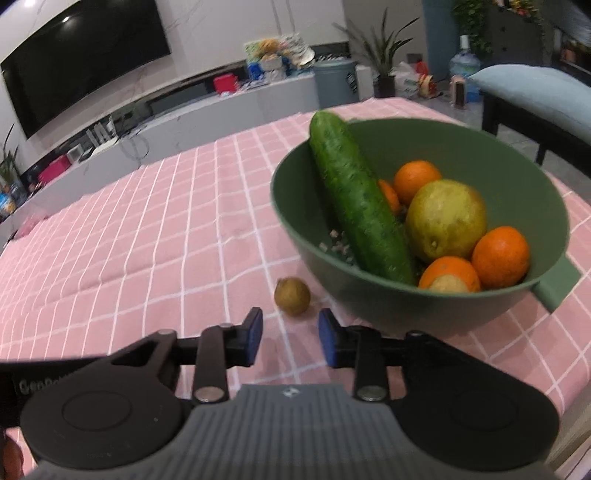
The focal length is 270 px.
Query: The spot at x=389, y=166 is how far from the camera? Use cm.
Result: 23.8 cm.
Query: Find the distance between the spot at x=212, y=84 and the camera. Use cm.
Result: 156.1 cm.
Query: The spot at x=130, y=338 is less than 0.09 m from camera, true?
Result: Nope.
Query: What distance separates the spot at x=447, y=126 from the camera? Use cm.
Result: 19.9 cm.
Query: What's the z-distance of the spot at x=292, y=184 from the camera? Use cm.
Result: 19.0 cm.
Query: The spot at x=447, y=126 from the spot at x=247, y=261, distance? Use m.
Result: 0.216 m.
